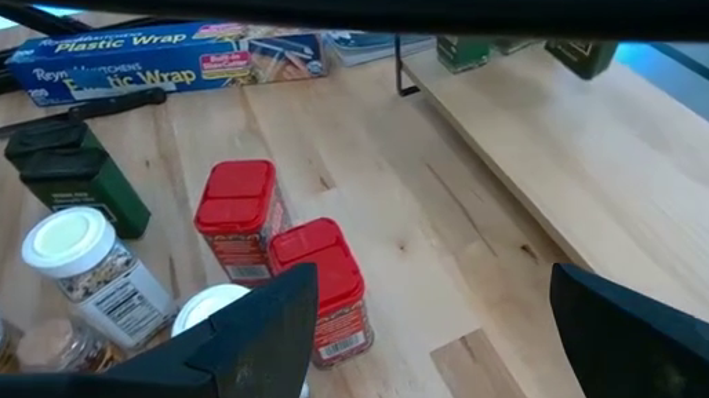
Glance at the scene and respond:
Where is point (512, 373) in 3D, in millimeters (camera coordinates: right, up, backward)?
(107, -118, -291)

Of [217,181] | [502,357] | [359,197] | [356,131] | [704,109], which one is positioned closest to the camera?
[502,357]

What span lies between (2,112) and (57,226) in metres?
0.386

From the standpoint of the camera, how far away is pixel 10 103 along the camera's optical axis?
570mm

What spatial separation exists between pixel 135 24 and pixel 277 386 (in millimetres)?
685

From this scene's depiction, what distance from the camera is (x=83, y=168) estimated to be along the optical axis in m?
0.353

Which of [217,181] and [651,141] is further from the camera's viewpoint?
[651,141]

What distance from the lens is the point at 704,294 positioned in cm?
26.7

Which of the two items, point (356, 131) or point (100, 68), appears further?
point (100, 68)

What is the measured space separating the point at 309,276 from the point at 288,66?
472 millimetres

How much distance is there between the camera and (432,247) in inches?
14.45

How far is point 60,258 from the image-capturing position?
263 millimetres

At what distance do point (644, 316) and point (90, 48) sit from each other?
596 mm

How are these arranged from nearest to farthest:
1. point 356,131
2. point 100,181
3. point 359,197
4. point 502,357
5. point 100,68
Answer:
point 502,357 < point 100,181 < point 359,197 < point 356,131 < point 100,68

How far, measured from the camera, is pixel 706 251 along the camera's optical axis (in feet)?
0.943

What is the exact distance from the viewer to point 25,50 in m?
0.533

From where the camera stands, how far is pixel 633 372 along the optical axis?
0.070 meters

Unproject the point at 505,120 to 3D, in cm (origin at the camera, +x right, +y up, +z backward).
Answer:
(13.9, 7.2, -39.9)

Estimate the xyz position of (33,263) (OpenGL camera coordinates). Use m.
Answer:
(-0.177, -0.036, -0.263)

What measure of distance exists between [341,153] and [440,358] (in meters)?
0.229

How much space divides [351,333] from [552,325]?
14.7 centimetres

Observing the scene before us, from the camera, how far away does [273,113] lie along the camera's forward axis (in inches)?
20.03

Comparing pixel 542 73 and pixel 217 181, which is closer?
pixel 217 181
